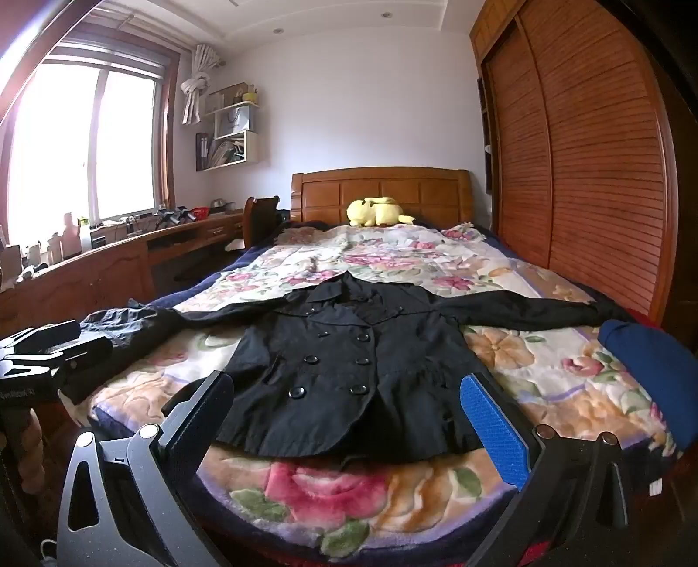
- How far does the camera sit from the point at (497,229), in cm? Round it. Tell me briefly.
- The point at (497,229) is at a depth of 159 centimeters.
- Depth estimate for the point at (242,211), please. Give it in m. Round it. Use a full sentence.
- Along the camera's viewing axis, the point at (242,211) is 2.18 meters out.
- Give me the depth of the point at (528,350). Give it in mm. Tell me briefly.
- The point at (528,350) sits 472 millimeters from the camera.
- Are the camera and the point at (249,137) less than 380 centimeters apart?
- Yep
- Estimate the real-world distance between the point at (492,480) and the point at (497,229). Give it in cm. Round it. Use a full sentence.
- A straight line from the point at (492,480) to the point at (497,229) would be 173 centimeters long.
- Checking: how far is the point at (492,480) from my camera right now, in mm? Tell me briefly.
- The point at (492,480) is at a depth of 222 millimeters.
